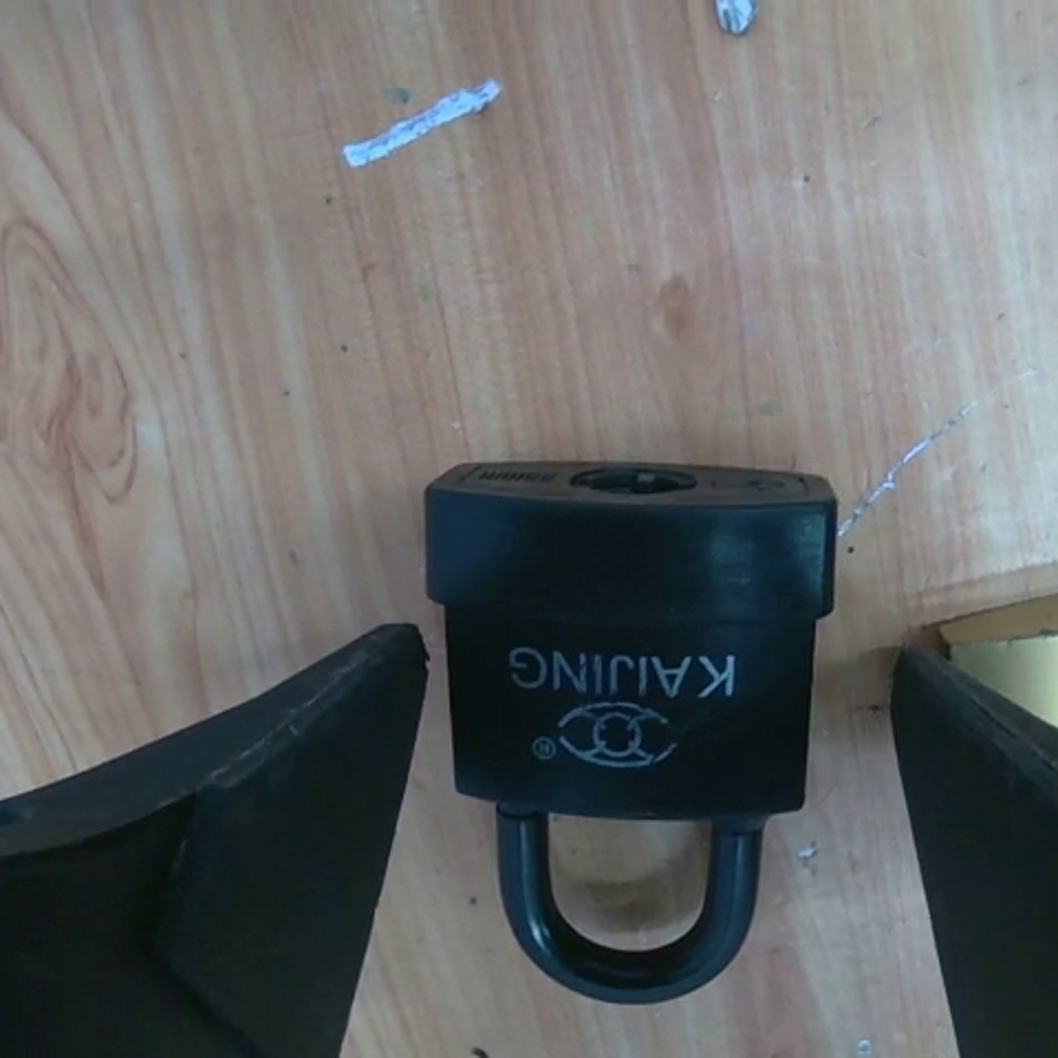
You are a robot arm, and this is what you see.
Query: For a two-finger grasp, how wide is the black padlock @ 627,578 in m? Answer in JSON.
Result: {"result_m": 0.050}
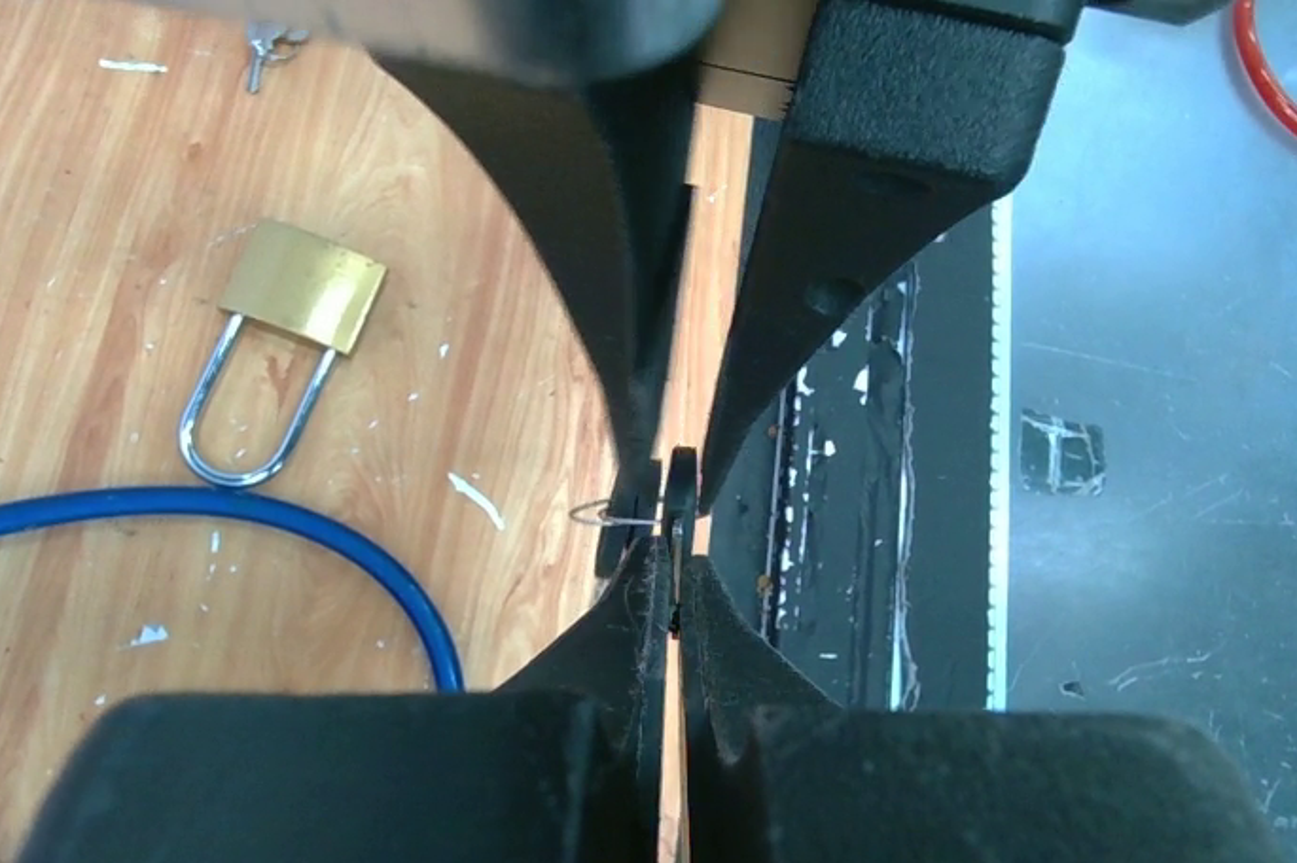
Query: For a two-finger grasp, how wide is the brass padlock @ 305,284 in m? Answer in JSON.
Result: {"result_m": 0.045}
